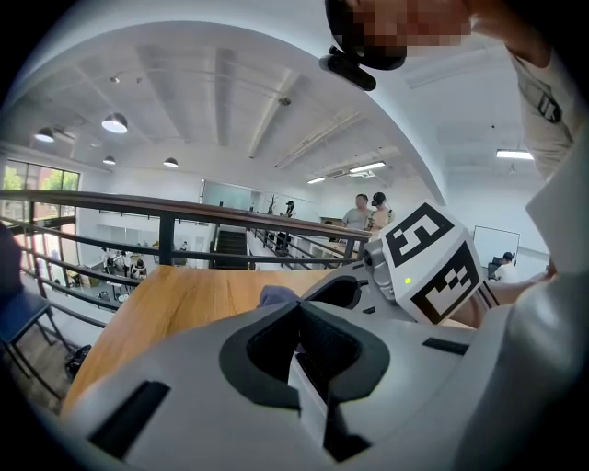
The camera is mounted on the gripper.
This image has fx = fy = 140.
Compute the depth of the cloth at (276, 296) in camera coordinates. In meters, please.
Approx. 0.14 meters

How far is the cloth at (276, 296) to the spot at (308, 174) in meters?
Approx. 6.30 meters

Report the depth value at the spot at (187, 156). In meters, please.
Approx. 4.14 meters

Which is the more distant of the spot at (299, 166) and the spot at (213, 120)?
The spot at (299, 166)

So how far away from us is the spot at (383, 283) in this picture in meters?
Approx. 0.11 meters

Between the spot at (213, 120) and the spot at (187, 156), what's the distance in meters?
Approx. 2.09 meters

